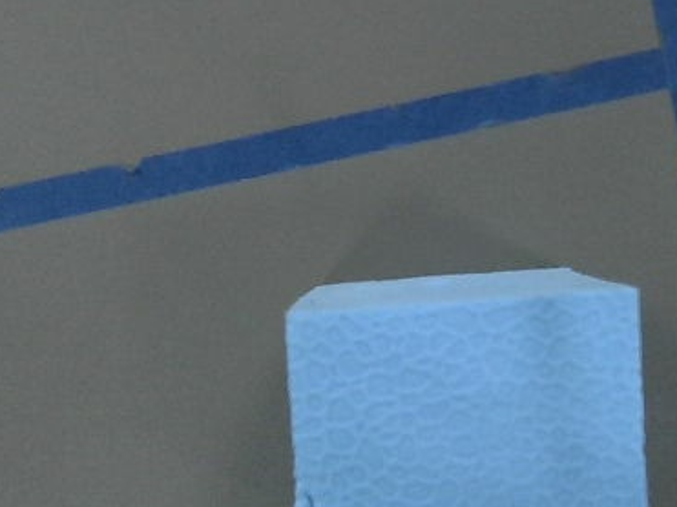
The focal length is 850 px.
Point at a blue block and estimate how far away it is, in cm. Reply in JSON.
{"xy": [469, 438], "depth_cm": 14.4}
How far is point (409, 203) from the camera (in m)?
0.202
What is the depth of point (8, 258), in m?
0.200
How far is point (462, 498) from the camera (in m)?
0.143
